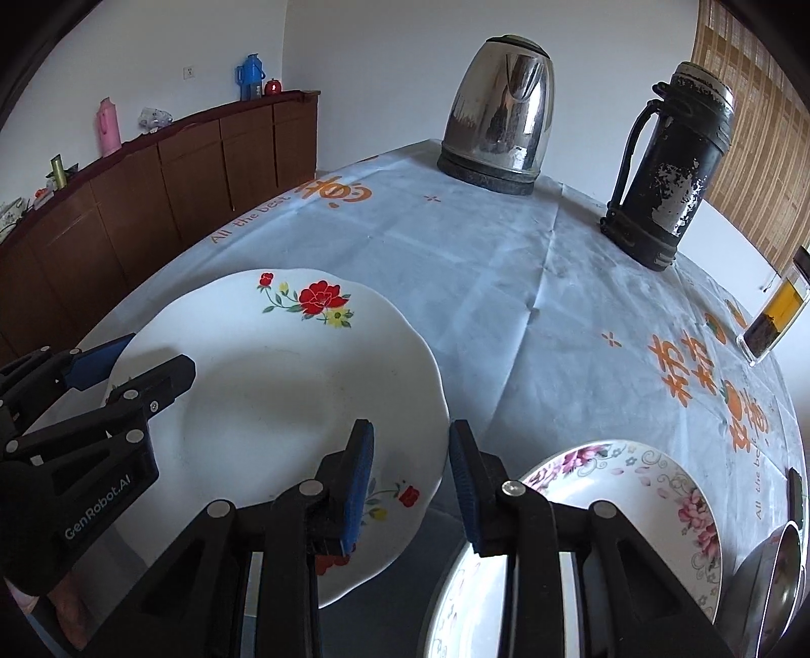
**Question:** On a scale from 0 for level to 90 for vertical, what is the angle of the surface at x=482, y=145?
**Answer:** 79 degrees.

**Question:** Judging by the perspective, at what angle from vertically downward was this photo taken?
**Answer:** 42 degrees.

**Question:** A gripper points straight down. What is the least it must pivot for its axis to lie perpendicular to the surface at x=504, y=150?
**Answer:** 78 degrees.

